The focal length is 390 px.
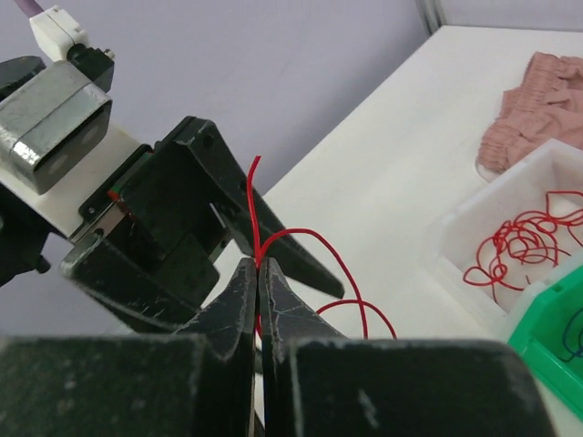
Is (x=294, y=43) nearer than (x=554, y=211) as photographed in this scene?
No

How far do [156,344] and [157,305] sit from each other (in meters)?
0.16

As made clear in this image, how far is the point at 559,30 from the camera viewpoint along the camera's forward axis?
0.64 meters

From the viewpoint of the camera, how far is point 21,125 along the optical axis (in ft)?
0.42

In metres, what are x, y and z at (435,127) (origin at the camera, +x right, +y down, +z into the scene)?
(0.224, -0.143, 0.632)

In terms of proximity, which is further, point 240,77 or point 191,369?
point 240,77

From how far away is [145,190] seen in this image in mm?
186

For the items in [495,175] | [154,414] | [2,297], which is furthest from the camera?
[2,297]

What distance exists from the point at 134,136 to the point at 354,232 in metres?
0.39

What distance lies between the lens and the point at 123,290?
0.552ft

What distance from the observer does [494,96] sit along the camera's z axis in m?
0.61

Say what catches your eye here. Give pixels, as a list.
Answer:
- red cable (251, 209)

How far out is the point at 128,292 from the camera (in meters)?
0.17

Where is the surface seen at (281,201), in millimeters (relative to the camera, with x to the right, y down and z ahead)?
(-19, -30, 711)

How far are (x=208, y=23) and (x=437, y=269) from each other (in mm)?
500

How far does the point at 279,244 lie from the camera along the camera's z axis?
21.1 cm

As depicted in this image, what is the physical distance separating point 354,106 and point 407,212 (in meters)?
0.35

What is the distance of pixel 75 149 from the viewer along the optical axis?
147 millimetres
